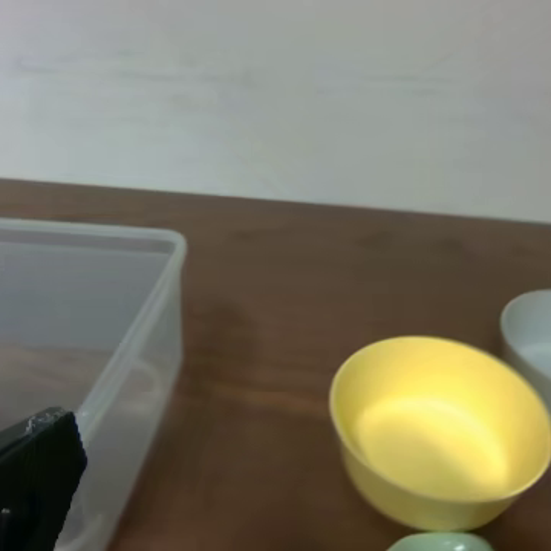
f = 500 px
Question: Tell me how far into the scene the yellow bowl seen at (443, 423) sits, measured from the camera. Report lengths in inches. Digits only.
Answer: 12.5

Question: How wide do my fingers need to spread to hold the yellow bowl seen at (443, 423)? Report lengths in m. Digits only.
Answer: 0.117

